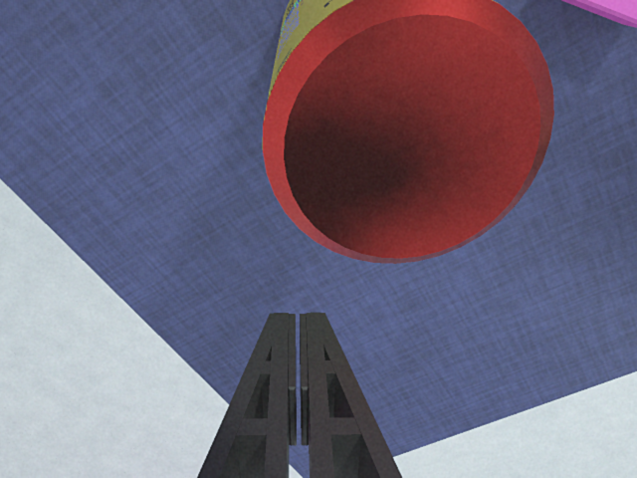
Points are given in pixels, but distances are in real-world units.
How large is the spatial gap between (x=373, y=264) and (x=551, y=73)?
12.1 centimetres

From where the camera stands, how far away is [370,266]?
0.262 metres

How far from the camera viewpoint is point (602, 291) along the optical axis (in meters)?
0.277

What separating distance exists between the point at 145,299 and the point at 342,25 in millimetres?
228

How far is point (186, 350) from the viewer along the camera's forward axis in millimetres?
289

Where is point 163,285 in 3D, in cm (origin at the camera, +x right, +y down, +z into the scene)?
(-8.7, 2.6, 26.3)

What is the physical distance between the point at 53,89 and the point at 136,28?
48 mm

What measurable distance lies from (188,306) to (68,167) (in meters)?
0.098

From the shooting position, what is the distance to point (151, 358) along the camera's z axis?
134.1 cm

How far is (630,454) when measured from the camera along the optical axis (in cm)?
163.9

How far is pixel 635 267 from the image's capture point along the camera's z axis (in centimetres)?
26.9

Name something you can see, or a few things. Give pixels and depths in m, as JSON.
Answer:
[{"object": "can", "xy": [404, 122], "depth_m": 0.083}]

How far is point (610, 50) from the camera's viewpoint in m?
0.209

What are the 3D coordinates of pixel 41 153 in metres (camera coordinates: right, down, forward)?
(-0.132, -0.040, 0.221)

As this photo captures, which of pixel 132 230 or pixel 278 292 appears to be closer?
pixel 132 230

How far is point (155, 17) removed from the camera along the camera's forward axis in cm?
19.3
